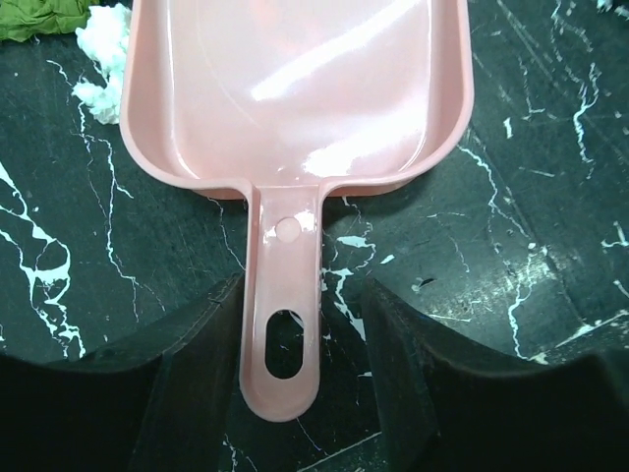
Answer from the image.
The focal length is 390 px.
Where does the white scrap near [103, 39] sit, left or right, with respect to the gripper?

Left.

With a tolerance of 1.9 cm, is the gripper pointed at the pink dustpan?

No.

Question for the scene: gripper goes 20 cm ahead in its facing direction — is the white scrap near [103, 39] still beyond it?

No.

